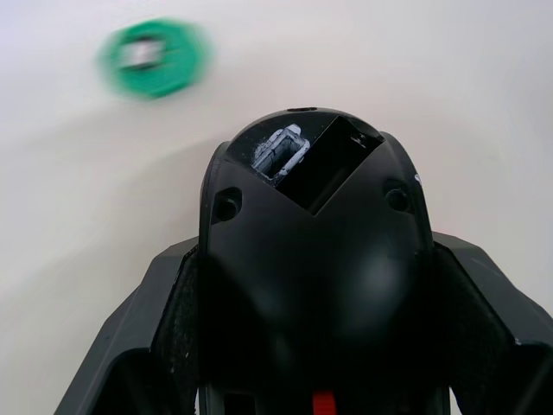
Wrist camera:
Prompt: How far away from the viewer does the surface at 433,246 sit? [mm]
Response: 80 mm

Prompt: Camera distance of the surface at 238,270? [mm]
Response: 74 mm

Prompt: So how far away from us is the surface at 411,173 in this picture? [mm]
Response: 85 mm

